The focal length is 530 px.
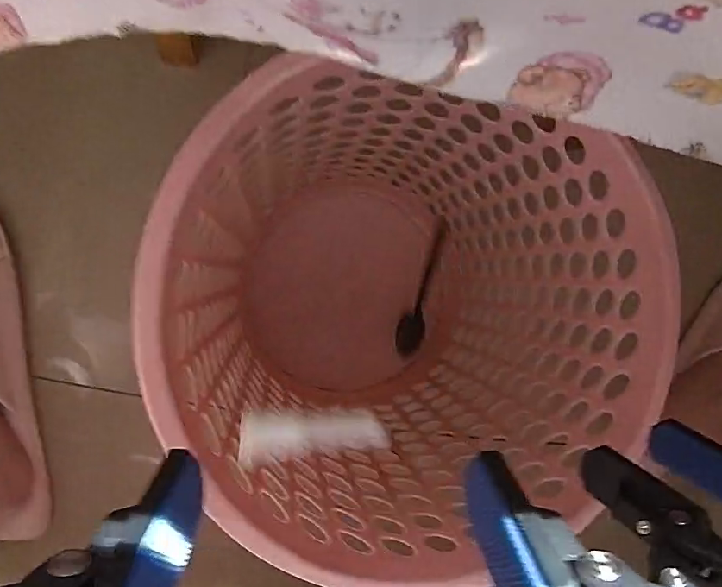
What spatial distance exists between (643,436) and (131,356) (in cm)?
34.6

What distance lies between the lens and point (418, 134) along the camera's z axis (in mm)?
296

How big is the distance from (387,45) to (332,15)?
1.6cm

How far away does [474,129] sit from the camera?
0.889 ft

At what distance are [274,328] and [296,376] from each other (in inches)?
1.65

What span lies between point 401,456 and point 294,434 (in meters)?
0.07

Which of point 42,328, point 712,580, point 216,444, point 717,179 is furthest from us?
point 717,179

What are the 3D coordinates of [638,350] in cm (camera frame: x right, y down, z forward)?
(14.2, 2.7, 24.4)

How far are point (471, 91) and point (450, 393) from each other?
280mm

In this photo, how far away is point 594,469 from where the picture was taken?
153 millimetres

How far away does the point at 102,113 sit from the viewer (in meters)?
0.35

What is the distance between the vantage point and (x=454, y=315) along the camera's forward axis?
1.378 ft

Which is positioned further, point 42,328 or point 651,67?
point 42,328

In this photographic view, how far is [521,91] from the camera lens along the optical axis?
12.1 cm

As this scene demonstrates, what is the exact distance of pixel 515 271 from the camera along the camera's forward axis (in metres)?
0.35

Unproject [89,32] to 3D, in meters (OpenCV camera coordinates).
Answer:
(-0.077, -0.077, 0.125)

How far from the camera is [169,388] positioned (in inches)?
6.96

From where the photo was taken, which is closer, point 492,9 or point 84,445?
point 492,9

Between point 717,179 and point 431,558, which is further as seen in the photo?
point 717,179

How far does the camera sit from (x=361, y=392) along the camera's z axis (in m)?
0.41

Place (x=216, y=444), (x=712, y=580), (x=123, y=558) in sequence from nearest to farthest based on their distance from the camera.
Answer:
(x=123, y=558) → (x=712, y=580) → (x=216, y=444)

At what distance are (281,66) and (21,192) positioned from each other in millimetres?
282

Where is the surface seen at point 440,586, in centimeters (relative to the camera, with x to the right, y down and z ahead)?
(3.7, 12.8, 20.7)
